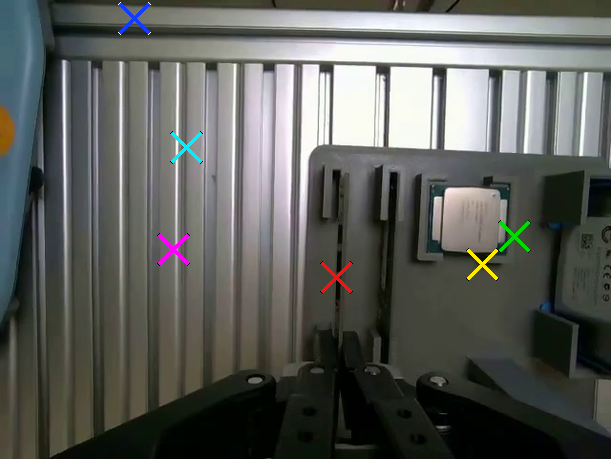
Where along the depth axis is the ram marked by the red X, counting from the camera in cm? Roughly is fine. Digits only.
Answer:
26
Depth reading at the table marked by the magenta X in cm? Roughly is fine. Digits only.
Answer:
27
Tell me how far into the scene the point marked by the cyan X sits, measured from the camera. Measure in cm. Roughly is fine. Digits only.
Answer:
26
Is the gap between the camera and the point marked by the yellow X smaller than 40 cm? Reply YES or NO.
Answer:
YES
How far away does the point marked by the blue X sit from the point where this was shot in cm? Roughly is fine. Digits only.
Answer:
26
